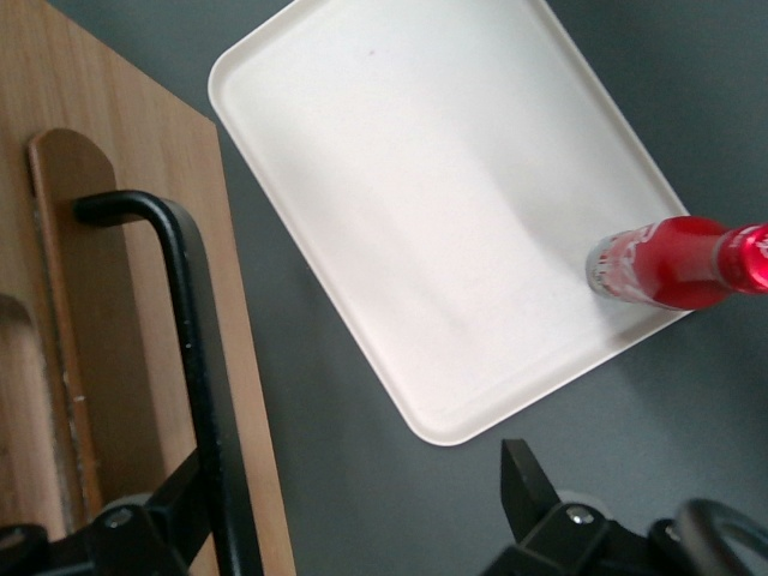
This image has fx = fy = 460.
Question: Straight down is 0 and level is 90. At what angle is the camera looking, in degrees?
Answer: 9°.

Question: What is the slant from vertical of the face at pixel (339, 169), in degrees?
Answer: 89°.

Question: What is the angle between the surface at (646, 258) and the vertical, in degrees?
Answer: 12°.

